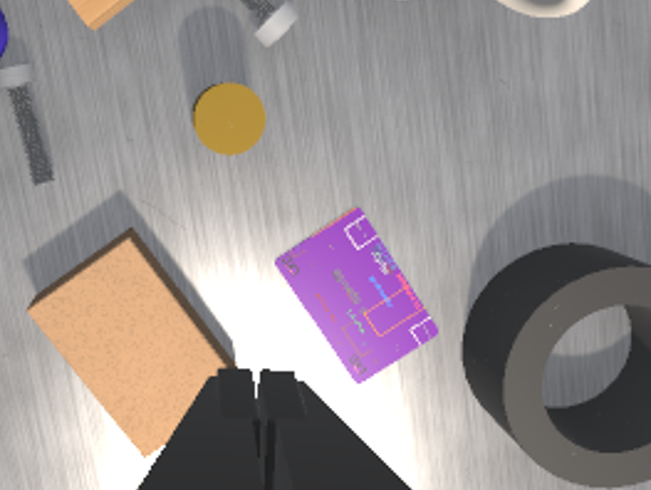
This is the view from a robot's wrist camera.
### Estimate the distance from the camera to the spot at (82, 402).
359 mm

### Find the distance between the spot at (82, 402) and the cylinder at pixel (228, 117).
180 mm

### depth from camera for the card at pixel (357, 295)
378 mm

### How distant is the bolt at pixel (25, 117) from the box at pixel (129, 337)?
121 mm

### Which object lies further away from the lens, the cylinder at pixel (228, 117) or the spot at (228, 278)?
the spot at (228, 278)

